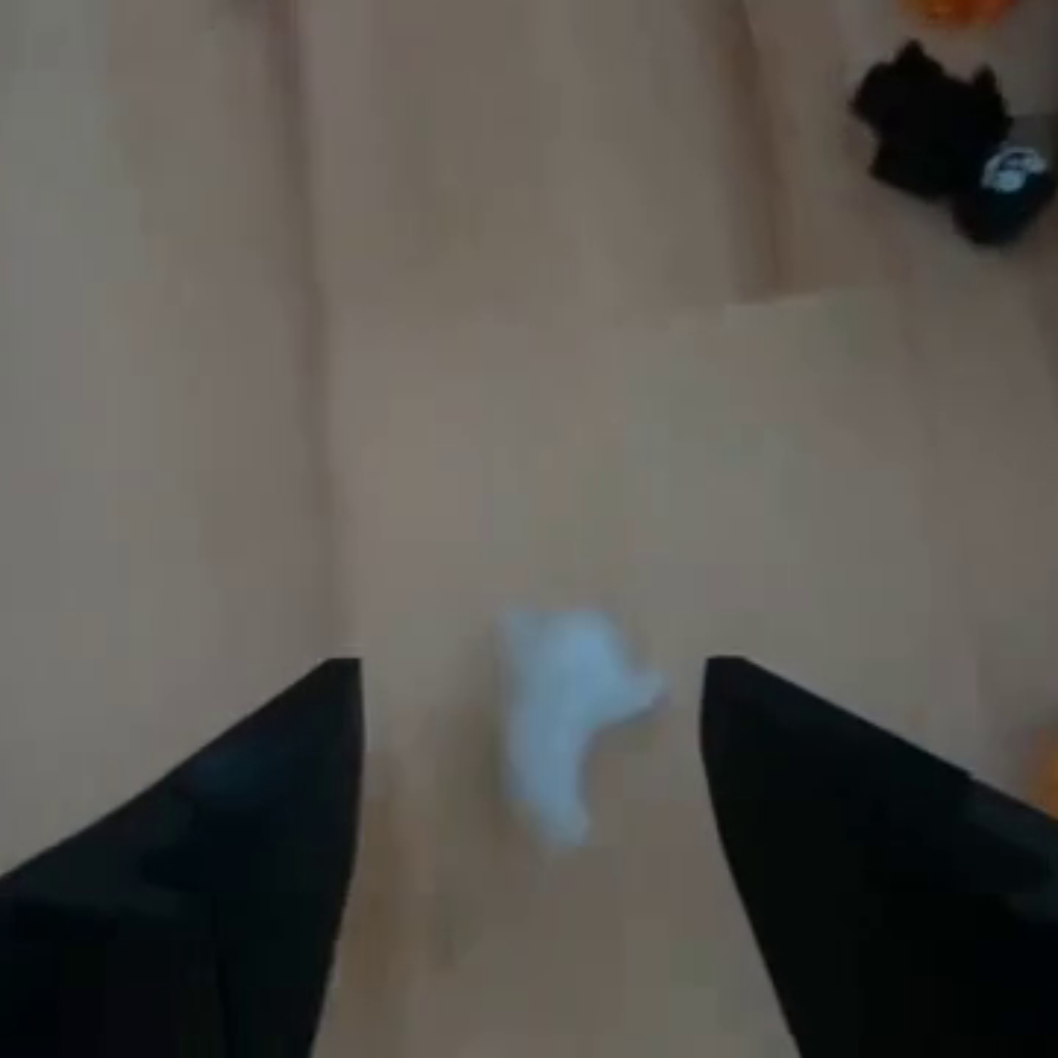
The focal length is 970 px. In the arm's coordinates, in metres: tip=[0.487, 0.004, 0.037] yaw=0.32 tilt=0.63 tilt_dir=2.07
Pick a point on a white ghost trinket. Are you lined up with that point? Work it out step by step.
White ghost trinket: at (565, 715)
Where the gripper would land, going straight down: (539, 716)
Gap right in the image: about 0.003 m
Gap up in the image: about 0.000 m
Image right, in the arm's axes = (cos(yaw), sin(yaw)) = (cos(0.32), sin(0.32)) = (0.949, 0.315)
Image up, in the arm's axes = (-sin(yaw), cos(yaw)) = (-0.315, 0.949)
Move = gap right * image right + gap up * image up = 0.003 * (0.949, 0.315) + 0.000 * (-0.315, 0.949) = (0.003, 0.001) m
Target = tip + move = (0.487, 0.004) + (0.003, 0.001) = (0.490, 0.005) m
Length of the move = sqrt(0.003^2 + 0.001^2) = 0.003 m
Lined up (within 0.02 m)? 0.003 < 0.02, so yes
